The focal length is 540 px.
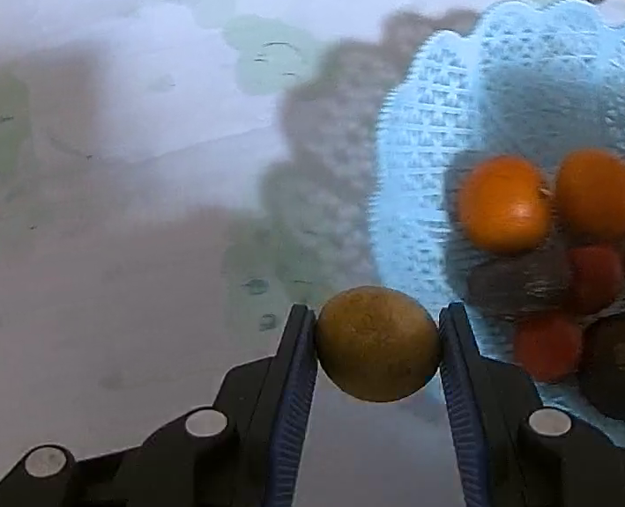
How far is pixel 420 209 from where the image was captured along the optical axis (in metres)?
0.194

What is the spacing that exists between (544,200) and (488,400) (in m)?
0.126

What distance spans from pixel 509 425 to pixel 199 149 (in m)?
0.185

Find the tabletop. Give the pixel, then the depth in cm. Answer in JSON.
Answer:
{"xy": [31, 148], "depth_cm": 22.7}

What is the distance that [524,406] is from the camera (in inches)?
3.27

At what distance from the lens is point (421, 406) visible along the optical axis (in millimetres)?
193

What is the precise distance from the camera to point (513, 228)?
188 millimetres

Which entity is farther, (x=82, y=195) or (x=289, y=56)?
(x=289, y=56)

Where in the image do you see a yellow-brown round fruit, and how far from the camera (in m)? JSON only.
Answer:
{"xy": [379, 346], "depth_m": 0.114}

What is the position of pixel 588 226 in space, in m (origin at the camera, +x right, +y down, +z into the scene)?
(0.110, -0.009, 0.196)

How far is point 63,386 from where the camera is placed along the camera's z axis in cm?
19.0

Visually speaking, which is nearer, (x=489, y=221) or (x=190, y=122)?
(x=489, y=221)

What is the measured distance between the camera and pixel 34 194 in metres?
0.218

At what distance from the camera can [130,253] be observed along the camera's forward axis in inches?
8.31

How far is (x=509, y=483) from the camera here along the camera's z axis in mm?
69

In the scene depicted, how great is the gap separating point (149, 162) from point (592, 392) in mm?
203

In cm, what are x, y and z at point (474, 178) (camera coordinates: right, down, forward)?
(6.0, -2.8, 19.5)

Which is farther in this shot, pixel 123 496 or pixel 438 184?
pixel 438 184

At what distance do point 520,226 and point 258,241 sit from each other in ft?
0.331
